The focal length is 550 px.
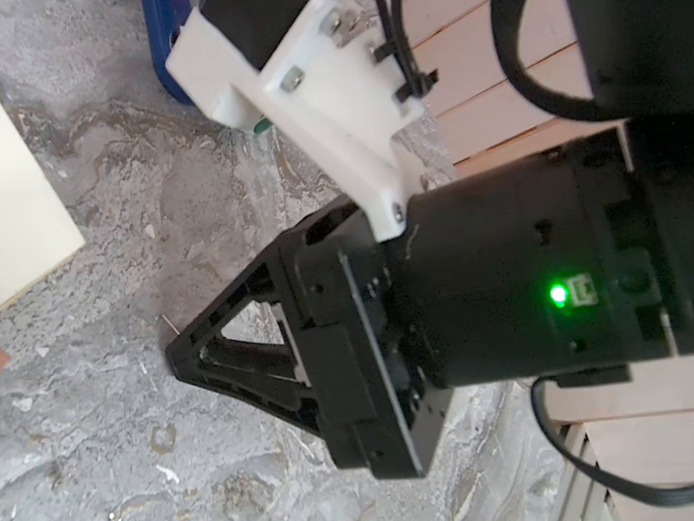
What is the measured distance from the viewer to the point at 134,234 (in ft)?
0.721

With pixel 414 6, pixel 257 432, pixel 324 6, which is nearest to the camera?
pixel 324 6

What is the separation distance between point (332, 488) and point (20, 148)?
218 millimetres

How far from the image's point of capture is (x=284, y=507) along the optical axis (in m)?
0.254

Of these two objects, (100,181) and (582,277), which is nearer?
(582,277)

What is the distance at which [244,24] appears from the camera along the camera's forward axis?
0.163 meters

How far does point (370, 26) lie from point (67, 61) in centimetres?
12.8

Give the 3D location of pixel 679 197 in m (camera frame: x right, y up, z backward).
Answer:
(0.065, 0.012, -0.147)

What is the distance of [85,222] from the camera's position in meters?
0.199

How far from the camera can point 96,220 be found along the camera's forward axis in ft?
0.670

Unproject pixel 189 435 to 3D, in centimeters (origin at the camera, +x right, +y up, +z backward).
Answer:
(-6.4, -6.9, -21.7)

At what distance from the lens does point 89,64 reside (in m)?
0.223

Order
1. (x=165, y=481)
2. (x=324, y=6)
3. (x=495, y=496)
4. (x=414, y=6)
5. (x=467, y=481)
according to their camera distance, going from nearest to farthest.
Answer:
(x=324, y=6)
(x=165, y=481)
(x=467, y=481)
(x=495, y=496)
(x=414, y=6)

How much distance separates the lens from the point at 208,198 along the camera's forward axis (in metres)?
0.266

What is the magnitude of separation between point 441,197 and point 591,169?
3.4cm

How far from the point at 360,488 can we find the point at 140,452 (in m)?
0.148

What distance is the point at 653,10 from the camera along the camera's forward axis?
130 mm

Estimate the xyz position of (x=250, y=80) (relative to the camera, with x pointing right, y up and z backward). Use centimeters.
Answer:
(-2.9, 4.9, -16.2)

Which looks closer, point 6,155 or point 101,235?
point 6,155

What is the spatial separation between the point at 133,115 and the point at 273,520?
0.185 meters

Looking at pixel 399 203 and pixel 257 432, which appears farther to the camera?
pixel 257 432

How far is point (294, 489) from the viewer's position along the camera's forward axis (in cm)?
26.3

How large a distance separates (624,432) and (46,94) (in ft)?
2.032
